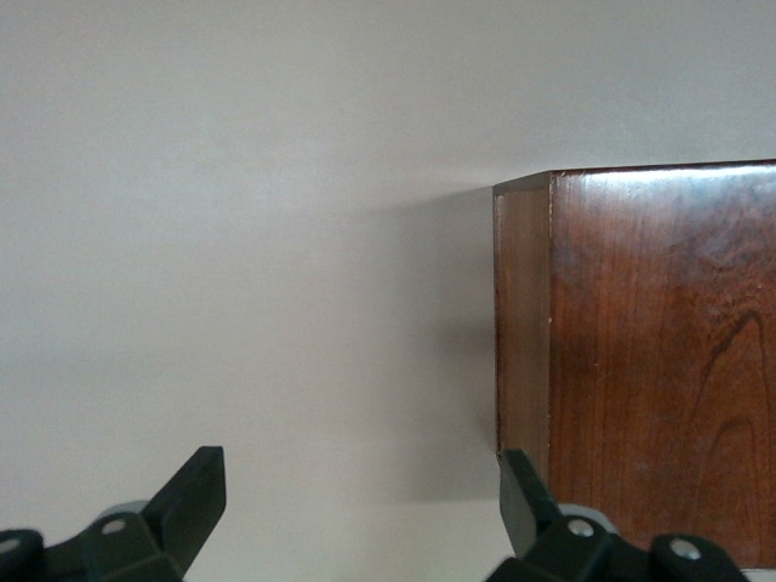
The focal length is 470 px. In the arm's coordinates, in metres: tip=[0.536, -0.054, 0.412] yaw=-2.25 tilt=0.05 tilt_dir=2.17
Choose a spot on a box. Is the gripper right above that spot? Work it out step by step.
Box: at (655, 353)
Spot straight below the gripper: (388, 299)
Error right in the picture ≈ 0.214 m
Error up in the picture ≈ -0.016 m
Picture right, in the arm's axes = (cos(yaw), sin(yaw)) = (cos(-2.25), sin(-2.25)) = (-0.628, -0.778)
Picture up, in the arm's axes = (-sin(yaw), cos(yaw)) = (0.778, -0.628)
Move = error right × picture right + error up × picture up = 0.214 × (-0.628, -0.778) + (-0.016) × (0.778, -0.628) = (-0.147, -0.156) m
New position = tip + move = (0.536, -0.054) + (-0.147, -0.156) = (0.389, -0.210) m
Distance to move = √((-0.147)² + (-0.156)²) = 0.214 m
Lined up (within 0.02 m)? 0.214 ≥ 0.02, so no
